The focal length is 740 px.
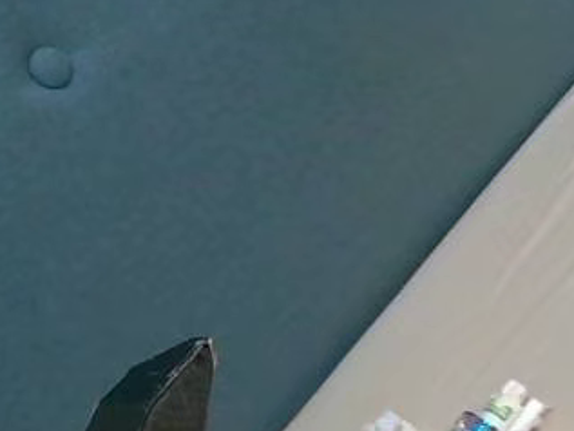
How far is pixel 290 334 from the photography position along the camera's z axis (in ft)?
1.76

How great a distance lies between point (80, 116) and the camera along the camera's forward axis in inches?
17.12

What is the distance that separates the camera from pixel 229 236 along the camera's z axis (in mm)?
499

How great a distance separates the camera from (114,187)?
0.45 meters

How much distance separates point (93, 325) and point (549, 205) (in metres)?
0.39

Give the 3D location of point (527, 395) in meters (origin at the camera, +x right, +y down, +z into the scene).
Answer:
(0.156, 0.117, 0.454)

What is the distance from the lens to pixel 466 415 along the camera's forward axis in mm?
439

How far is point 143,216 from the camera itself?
461 millimetres

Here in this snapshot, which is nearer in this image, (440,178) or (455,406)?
(455,406)

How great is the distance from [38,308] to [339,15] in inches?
11.44

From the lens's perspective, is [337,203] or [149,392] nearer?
[149,392]

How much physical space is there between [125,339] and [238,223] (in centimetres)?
10.6

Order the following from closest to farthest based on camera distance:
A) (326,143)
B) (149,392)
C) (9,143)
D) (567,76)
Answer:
(149,392) → (9,143) → (326,143) → (567,76)

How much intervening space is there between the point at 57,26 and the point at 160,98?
7.0cm

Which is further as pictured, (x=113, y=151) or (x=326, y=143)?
(x=326, y=143)

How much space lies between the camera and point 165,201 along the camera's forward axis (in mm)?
469

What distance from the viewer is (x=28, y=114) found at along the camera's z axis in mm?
418

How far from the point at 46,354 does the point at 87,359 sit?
25 millimetres

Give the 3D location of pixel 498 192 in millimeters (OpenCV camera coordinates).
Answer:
(195, -21, 658)

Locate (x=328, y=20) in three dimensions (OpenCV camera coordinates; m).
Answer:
(0.031, -0.140, 0.537)

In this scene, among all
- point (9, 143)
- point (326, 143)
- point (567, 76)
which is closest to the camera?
point (9, 143)

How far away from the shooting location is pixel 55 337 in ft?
1.43

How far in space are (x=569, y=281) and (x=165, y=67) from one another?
32.2cm
